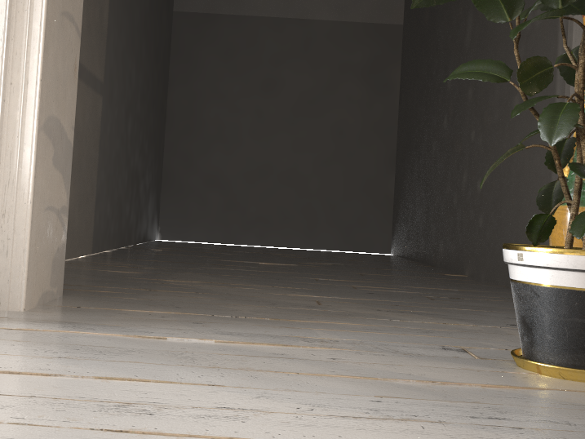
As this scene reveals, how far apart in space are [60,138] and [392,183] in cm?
618

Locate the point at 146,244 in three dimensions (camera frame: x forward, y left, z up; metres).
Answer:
(6.84, 1.40, -0.24)

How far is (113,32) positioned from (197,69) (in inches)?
122

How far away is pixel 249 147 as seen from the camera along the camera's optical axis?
26.8 ft

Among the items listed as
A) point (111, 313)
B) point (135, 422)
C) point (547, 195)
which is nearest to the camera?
point (135, 422)

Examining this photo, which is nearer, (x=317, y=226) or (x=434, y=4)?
(x=434, y=4)

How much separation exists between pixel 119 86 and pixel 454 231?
280 centimetres

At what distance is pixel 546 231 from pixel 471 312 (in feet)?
3.36

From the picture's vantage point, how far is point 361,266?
5542 mm

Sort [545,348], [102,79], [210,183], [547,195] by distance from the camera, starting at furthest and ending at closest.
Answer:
[210,183]
[102,79]
[547,195]
[545,348]

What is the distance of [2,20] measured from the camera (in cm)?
208

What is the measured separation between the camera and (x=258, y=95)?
26.8 ft

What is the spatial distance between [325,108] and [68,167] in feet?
19.4

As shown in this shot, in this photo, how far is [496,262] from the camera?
4635 millimetres

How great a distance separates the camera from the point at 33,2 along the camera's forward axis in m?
2.11

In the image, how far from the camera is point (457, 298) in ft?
11.4

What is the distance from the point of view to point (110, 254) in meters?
4.95

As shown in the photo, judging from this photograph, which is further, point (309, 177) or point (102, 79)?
point (309, 177)

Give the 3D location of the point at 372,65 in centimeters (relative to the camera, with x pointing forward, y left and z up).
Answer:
(823, -91, 176)

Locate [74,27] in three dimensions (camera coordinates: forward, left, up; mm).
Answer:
(2445, 756, 667)

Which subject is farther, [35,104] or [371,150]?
[371,150]

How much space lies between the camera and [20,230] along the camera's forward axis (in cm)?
212

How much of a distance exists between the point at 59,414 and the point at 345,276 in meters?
3.38
